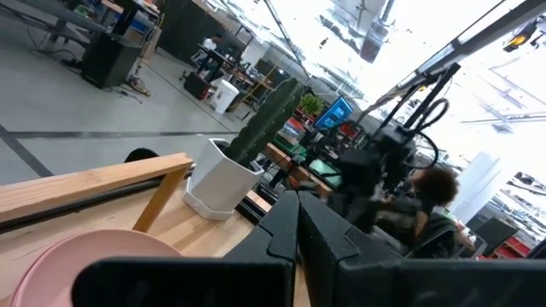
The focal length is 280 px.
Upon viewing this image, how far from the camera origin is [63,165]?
1.74 m

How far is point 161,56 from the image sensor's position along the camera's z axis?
5768 mm

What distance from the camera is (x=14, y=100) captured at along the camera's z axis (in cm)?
197.5

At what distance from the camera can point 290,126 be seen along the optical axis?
2156 millimetres

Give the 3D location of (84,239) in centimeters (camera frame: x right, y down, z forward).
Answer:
(-19.9, 8.7, 28.5)

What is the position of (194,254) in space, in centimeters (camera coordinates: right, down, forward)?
(-14.0, 17.1, 47.7)

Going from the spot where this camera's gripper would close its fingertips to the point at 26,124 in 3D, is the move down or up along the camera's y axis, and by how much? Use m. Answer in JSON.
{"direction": "up", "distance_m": 0.232}

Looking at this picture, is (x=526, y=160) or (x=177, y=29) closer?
(x=526, y=160)

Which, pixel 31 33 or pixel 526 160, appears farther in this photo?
pixel 526 160

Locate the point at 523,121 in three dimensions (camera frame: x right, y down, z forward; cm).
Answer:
(323.3, -44.4, 355.3)

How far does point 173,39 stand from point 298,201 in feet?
19.93

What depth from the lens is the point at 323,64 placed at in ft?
16.17

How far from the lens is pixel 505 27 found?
5.907 feet

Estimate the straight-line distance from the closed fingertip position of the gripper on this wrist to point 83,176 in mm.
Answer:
191

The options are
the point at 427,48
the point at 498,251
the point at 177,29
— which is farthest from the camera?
the point at 177,29

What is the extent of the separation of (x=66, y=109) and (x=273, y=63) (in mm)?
3591

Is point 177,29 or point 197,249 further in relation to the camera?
point 177,29

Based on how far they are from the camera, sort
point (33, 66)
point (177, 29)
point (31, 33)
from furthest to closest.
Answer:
point (177, 29), point (31, 33), point (33, 66)

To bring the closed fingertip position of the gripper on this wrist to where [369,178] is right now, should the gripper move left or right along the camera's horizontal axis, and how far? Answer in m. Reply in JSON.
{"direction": "right", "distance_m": 0.135}

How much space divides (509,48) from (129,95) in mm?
4180

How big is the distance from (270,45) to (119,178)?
5.29m

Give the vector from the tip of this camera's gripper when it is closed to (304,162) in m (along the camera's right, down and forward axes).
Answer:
(0.181, 0.025, 1.691)

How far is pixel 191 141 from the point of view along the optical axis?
11.262 feet

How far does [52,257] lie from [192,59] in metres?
5.69

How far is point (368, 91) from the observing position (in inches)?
191.36

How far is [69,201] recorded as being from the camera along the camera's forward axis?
195 millimetres

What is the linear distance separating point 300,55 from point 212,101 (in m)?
1.85
